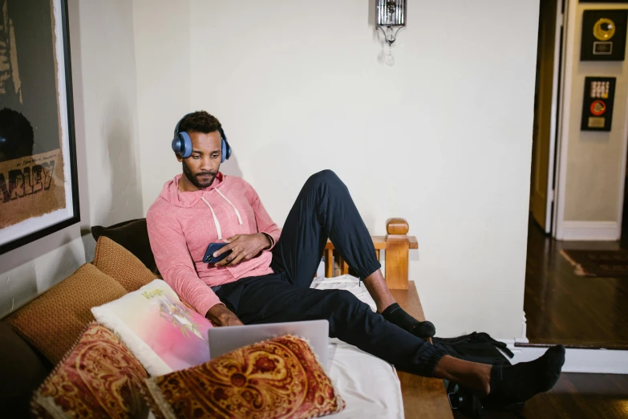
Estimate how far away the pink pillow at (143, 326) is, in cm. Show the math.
Edges: (91, 308), (208, 359)
Physical size: about 33.5 cm
Size in the image = sqrt((208 - 91)^2 + (359 - 308)^2) = 128 px
Focal length: about 570 px
Depth = focal length * physical size / size in the image = 570 * 33.5 / 128 = 149.2 cm
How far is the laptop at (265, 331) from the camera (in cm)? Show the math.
Edges: (208, 344), (329, 344)
Physical size: about 30.3 cm
Size in the image = 329 - 208 = 121 px
Depth = focal length * physical size / size in the image = 570 * 30.3 / 121 = 142.7 cm
